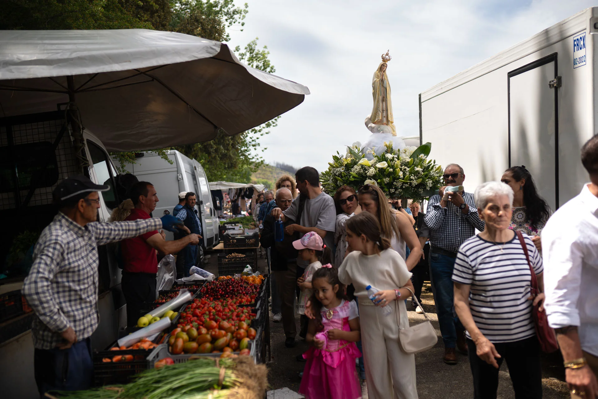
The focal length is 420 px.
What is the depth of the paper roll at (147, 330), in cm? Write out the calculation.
Edge pixels: (119, 346), (171, 321)
Real span ≈ 43.0 cm
Span in the image = √((171 − 119)² + (346 − 321)²) = 58 px
Distance = focal length × real span / span in the image = 420 × 43.0 / 58 = 311.4 cm
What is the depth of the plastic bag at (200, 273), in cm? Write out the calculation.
Edge pixels: (189, 269), (214, 276)
Real span ≈ 35.2 cm
Span in the image = √((214 − 189)² + (276 − 269)²) = 26 px
Distance = focal length × real span / span in the image = 420 × 35.2 / 26 = 568.6 cm
